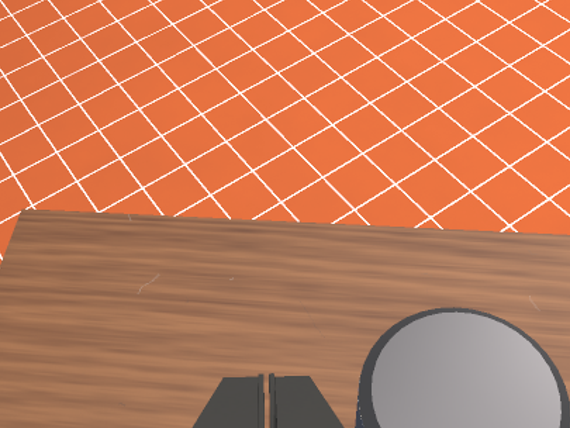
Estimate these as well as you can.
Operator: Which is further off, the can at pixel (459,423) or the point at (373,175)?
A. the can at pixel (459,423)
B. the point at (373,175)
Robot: B
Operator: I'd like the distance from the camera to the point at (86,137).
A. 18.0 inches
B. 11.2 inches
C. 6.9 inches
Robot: A
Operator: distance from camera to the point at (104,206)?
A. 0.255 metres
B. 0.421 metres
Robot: B
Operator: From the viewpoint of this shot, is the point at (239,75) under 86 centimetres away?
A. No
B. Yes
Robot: B
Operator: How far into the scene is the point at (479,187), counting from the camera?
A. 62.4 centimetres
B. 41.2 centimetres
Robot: B
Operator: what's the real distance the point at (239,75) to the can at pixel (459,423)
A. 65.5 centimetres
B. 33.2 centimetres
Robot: B
